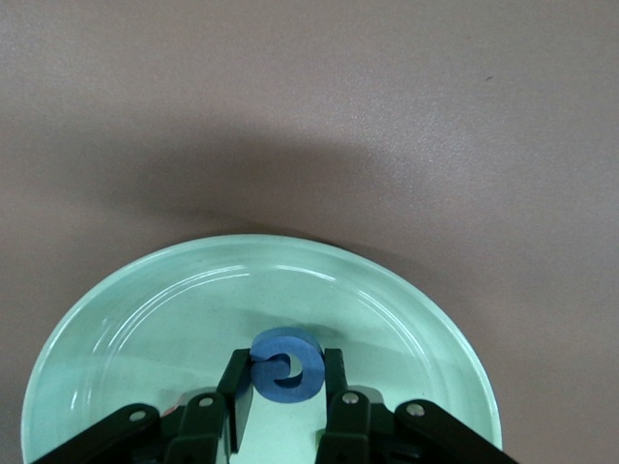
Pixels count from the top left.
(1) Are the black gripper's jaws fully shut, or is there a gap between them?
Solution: Open, with a gap between them
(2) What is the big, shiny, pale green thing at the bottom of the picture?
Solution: A plate
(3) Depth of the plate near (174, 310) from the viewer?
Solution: approx. 16.4 centimetres
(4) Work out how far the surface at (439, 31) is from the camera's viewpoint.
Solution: approx. 14.2 centimetres
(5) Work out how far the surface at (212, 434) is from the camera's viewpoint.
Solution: approx. 9.5 centimetres
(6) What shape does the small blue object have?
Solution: It is a curled, rounded shape, a bit like a letter or number with a hole in it.
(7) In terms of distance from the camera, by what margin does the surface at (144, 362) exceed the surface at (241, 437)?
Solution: approx. 3.9 centimetres
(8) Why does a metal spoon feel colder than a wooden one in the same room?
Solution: Metal conducts heat away from your hand faster than wood does.
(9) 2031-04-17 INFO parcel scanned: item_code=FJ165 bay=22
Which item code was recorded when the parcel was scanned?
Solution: FJ165
